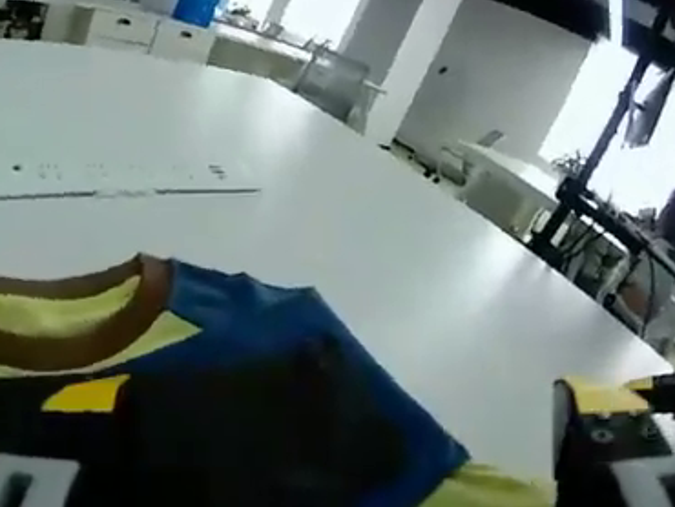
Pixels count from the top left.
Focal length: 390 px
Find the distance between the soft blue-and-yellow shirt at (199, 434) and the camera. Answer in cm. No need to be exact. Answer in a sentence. The depth of the soft blue-and-yellow shirt at (199, 434) is 14 centimeters.
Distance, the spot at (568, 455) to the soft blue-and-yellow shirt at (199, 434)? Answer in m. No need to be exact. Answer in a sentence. The spot at (568, 455) and the soft blue-and-yellow shirt at (199, 434) are 0.14 meters apart.
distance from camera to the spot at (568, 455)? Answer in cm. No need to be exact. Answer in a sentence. Measured from the camera, the spot at (568, 455) is 7 centimeters away.
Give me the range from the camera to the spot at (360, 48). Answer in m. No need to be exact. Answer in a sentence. The spot at (360, 48) appears at a camera distance of 4.03 meters.
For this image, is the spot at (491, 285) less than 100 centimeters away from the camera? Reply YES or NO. YES
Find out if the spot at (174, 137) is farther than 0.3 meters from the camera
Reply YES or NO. YES
